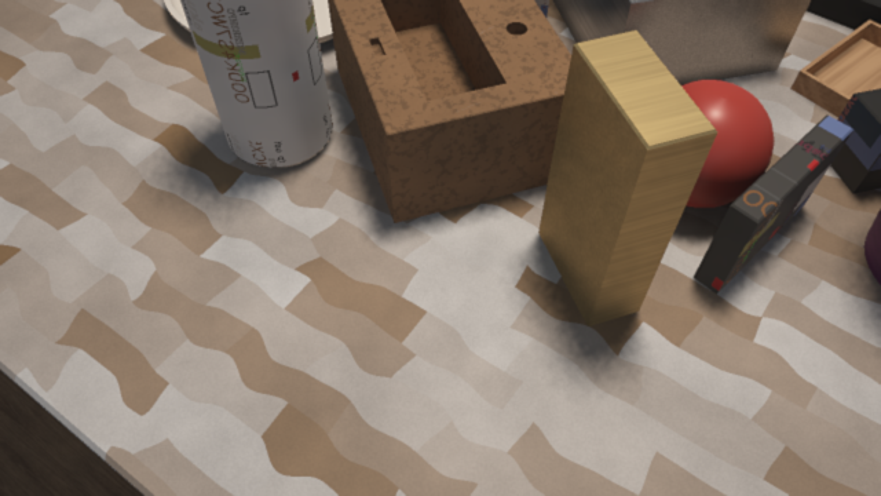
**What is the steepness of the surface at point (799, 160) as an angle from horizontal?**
approx. 0°

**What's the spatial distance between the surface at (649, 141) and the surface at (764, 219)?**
approx. 87 mm

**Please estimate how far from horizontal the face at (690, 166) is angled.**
approx. 90°

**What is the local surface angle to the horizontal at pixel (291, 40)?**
approx. 90°

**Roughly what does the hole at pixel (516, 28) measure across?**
approx. 10 mm

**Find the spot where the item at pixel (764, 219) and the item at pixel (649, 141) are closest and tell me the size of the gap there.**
approx. 31 mm

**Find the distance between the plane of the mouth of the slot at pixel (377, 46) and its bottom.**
approx. 4 mm

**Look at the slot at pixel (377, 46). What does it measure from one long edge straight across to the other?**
approx. 5 mm

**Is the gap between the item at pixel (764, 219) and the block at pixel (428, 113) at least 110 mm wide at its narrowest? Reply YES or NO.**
NO

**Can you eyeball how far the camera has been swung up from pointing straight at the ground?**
approx. 36°

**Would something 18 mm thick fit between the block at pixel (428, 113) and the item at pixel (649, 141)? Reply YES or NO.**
YES

